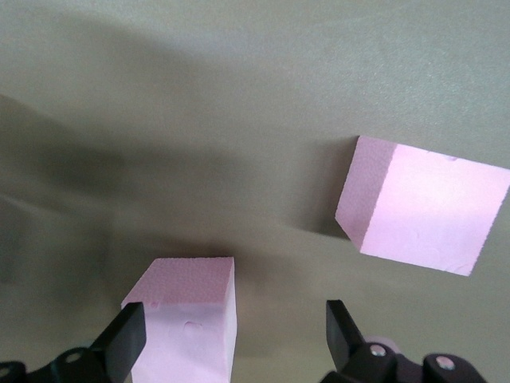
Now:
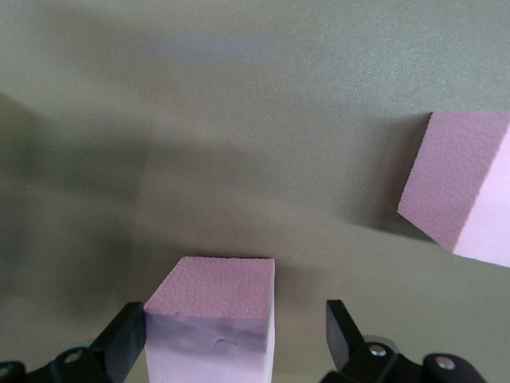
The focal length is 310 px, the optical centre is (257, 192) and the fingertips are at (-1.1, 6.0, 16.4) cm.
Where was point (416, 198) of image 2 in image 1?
[345, 207]
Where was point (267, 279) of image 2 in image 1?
[226, 273]
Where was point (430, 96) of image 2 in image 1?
[356, 123]
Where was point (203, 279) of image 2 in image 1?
[173, 276]
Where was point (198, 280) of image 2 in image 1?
[169, 277]
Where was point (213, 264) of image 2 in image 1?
[182, 263]
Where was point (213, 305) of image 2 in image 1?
[182, 295]
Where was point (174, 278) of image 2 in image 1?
[149, 276]
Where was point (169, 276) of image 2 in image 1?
[144, 275]
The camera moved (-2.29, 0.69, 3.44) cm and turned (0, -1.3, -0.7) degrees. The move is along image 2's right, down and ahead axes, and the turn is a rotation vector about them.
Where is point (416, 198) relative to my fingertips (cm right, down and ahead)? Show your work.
In image 1: (345, 207)
Lens distortion: small
Without the rotation = (345, 207) rotated by (0, 1.3, 0.7) degrees = (352, 208)
Parallax in x = 352 - 416 = -64 px
Pixels from centre = 352 - 257 = 95 px
Depth = (focal length × move right - pixels from centre × move ahead) / parallax = (310 × (-2.29) - 95 × 3.44) / (-64) = (-709.9 - 326.8) / (-64) = -1036.7 / (-64) = 16.2 cm
Right of the camera = (x - centre x) × depth / focal length = (416 - 257) × 16.2 / 310 = 8.3 cm
Down from the camera = (y - centre y) × depth / focal length = (198 - 192) × 16.2 / 310 = 0.3 cm
From the fingertips = (right, down, depth) - fingertips = (8.3, 0.3, 16.2) - (-1.1, 6.0, 16.4) = (9.4, -5.7, -0.2) cm
Between the fingers? no
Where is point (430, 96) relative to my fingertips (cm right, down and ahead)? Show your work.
In image 1: (356, 123)
Lens distortion: small
Without the rotation = (356, 123) rotated by (0, 1.3, 0.7) degrees = (365, 124)
Parallax in x = 365 - 430 = -65 px
Pixels from centre = 365 - 257 = 108 px
Depth = (focal length × move right - pixels from centre × move ahead) / parallax = (310 × (-2.29) - 108 × 3.44) / (-65) = (-709.9 - 371.52) / (-65) = -1081.42 / (-65) = 16.6 cm
Right of the camera = (x - centre x) × depth / focal length = (430 - 257) × 16.6 / 310 = 9.3 cm
Down from the camera = (y - centre y) × depth / focal length = (96 - 192) × 16.6 / 310 = -5.1 cm
From the fingertips = (right, down, depth) - fingertips = (9.3, -5.1, 16.6) - (-1.1, 6.0, 16.4) = (10.4, -11.1, 0.2) cm
Between the fingers? no
